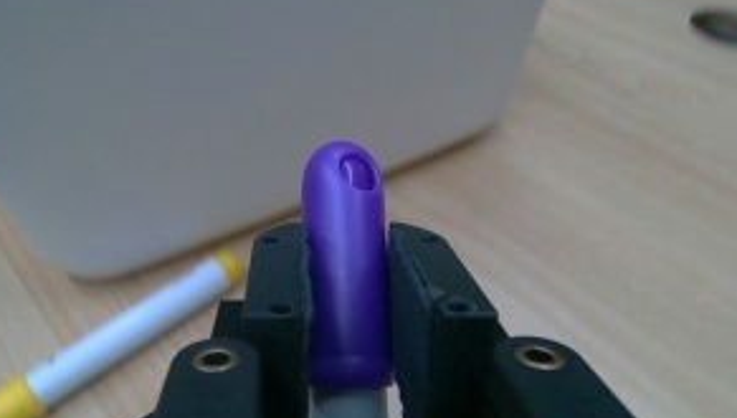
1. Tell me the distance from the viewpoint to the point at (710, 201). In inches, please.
Roughly 11.0 inches.
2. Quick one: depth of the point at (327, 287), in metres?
Roughly 0.096 metres.
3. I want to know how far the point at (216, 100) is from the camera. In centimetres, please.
Roughly 17.9 centimetres.
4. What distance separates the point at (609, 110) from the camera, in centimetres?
Roughly 32.3 centimetres.
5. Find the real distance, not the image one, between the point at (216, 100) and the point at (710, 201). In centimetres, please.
Roughly 23.5 centimetres.
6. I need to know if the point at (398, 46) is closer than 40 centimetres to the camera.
Yes.
